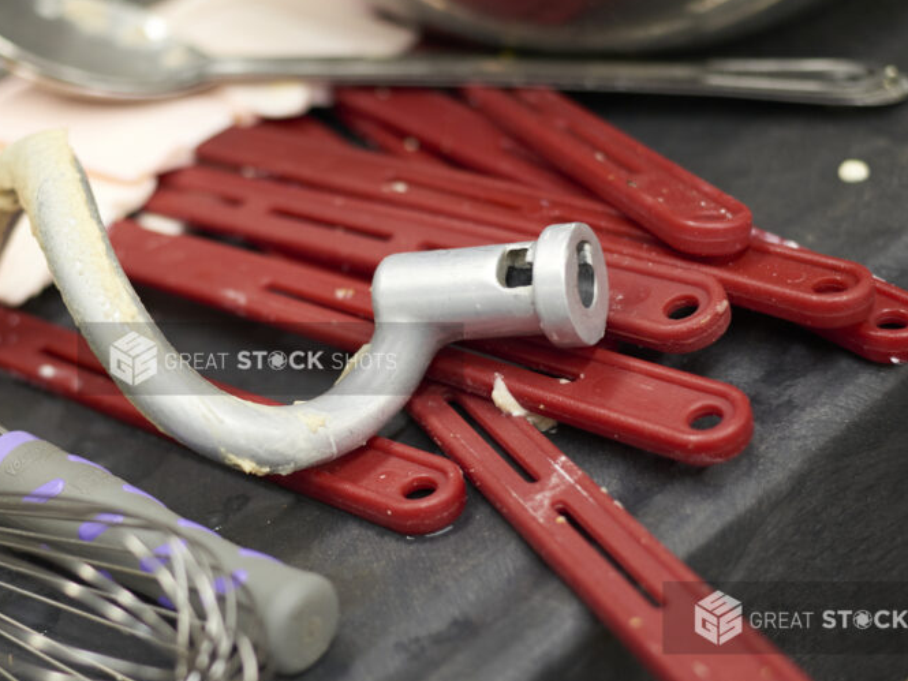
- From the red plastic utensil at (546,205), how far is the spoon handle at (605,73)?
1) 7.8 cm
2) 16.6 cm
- 1) 7.8 cm
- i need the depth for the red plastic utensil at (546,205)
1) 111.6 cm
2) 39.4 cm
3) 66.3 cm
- 3) 66.3 cm
